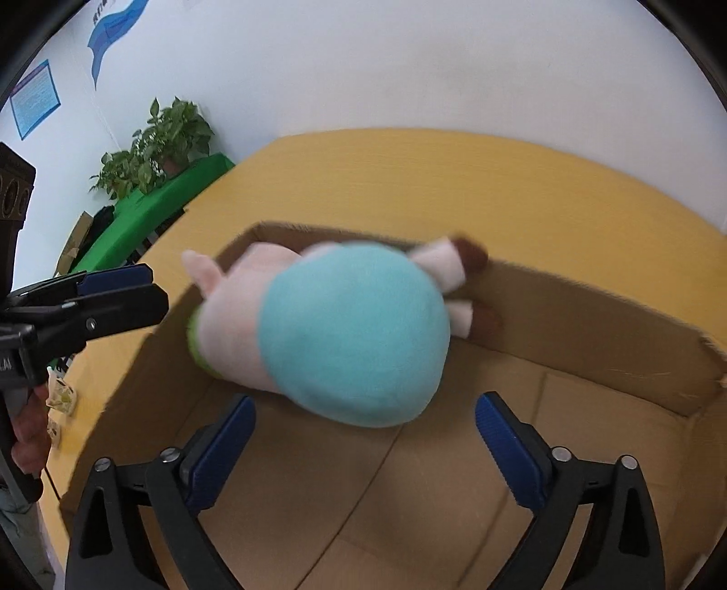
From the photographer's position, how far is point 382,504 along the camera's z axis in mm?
136

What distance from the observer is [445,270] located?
5.08 inches

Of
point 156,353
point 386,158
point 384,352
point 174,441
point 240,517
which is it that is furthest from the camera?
point 386,158

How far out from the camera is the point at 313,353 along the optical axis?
12.2 centimetres

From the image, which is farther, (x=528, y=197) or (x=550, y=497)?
(x=528, y=197)

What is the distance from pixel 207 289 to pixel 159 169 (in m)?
1.001

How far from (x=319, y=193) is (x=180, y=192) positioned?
766 mm

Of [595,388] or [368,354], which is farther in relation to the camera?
[595,388]

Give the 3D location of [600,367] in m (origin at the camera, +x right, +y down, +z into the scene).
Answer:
(0.162, 0.037, 0.137)

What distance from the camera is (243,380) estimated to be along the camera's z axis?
0.509 feet

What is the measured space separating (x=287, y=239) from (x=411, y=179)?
0.238m

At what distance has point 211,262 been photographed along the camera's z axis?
16.2 centimetres

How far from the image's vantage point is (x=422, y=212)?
0.983ft

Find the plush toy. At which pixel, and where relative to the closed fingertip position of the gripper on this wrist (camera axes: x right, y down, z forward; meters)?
[345,336], offset (-0.009, -0.027, -0.011)

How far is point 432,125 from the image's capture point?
0.506 meters

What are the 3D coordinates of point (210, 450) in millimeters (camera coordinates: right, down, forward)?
(-48, 43, 70)

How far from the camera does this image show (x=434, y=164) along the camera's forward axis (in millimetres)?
376

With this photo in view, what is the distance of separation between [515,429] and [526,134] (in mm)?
600
